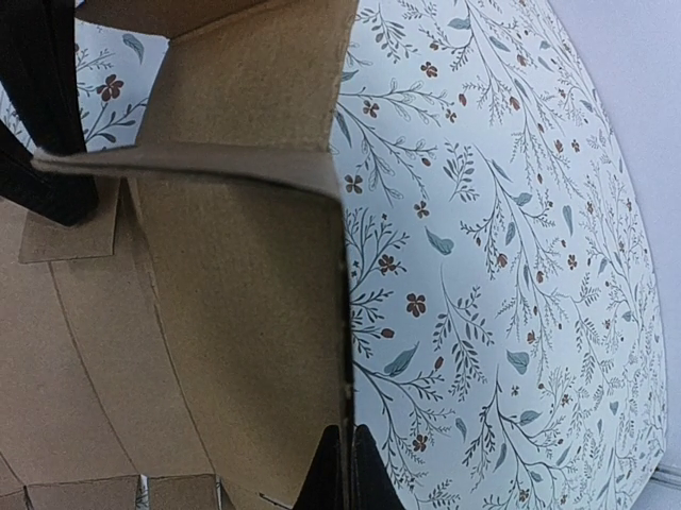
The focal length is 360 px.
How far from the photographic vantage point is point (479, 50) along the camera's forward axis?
0.309m

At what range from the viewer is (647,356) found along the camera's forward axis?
387 mm

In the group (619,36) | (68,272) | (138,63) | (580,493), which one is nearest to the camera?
(68,272)

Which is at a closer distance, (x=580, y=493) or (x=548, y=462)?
(x=548, y=462)

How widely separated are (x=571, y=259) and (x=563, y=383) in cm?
12.6

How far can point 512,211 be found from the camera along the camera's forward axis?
0.294 m

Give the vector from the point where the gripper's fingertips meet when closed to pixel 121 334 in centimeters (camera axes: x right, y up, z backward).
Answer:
(-10.3, 1.5, -5.1)

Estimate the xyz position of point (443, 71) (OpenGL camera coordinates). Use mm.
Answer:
(89, 161, -286)

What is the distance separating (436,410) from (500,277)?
0.390ft

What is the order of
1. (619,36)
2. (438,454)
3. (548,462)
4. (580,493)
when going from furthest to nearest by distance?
(619,36)
(580,493)
(548,462)
(438,454)

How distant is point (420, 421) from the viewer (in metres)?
0.240

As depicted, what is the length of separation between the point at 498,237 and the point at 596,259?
0.169 metres

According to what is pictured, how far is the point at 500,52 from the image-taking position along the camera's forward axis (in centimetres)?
32.3

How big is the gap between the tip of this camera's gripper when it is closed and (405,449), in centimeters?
17.2

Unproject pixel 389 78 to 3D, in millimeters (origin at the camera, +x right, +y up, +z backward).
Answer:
(38, 138, -263)

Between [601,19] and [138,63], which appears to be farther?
[601,19]

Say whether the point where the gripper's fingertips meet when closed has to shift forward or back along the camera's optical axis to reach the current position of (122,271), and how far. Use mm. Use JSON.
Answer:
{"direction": "forward", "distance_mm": 48}

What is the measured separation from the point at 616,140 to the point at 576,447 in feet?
1.360

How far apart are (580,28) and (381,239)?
47.0 cm

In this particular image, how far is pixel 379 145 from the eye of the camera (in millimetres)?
252

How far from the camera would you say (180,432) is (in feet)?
0.531

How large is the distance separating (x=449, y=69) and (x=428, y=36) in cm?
3.8

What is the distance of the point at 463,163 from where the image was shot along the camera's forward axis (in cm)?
27.9

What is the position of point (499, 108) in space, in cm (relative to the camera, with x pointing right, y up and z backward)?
(15.0, 13.8, -30.6)

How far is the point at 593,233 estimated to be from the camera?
13.56 inches

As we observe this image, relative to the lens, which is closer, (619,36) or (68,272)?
(68,272)

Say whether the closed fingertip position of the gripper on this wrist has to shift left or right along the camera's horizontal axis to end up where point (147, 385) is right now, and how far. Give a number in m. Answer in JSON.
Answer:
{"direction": "left", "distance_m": 0.097}
